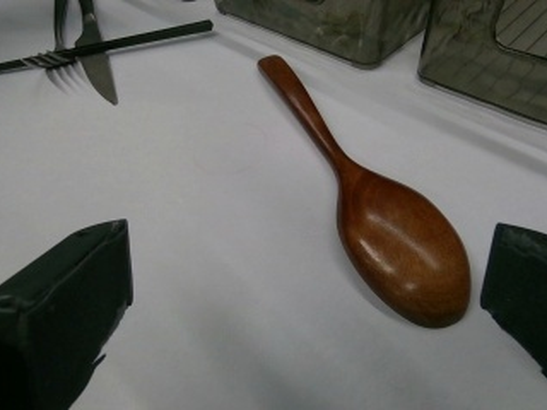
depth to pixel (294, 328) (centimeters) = 13.2
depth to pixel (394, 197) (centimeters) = 14.6
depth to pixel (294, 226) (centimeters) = 15.9
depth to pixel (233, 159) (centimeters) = 18.7
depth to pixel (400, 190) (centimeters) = 15.0
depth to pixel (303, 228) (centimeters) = 15.8
